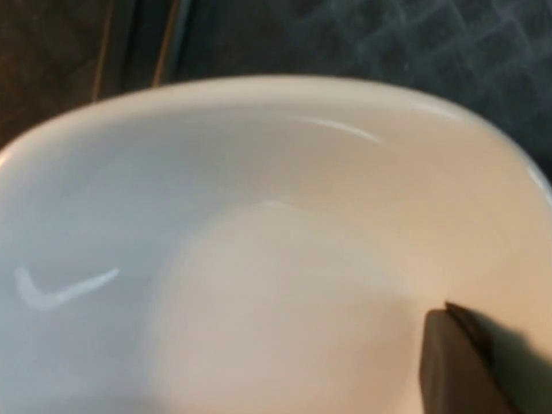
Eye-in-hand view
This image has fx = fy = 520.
How far is the white dish at pixel 253,241 from where the picture was taken? Reply in plain English. -> Around 109 millimeters.
How do the spot at 434,386 and the spot at 390,78 compare, which is closer to the camera? Reply in plain English. -> the spot at 434,386
Tell me if the spot at 245,292 is beyond 70 millimeters from the camera. Yes or no? -> Yes.
Can you tell how far the spot at 374,344 is from the camera? Reply in plain English. -> The depth is 113 millimeters.
How far is the spot at 109,298 from where the picture was taken? Reply in plain English. -> Its depth is about 113 millimeters.
How far does the white dish at pixel 253,241 sit from the spot at 434,386? Reply in plain English. -> I get 45 millimeters.
The spot at 195,265 closer than 260 millimeters to the lens? Yes or no? -> Yes.
How far does the spot at 452,285 lie from the point of view of this shot? Reply in plain English. -> The spot at 452,285 sits about 98 millimeters away.
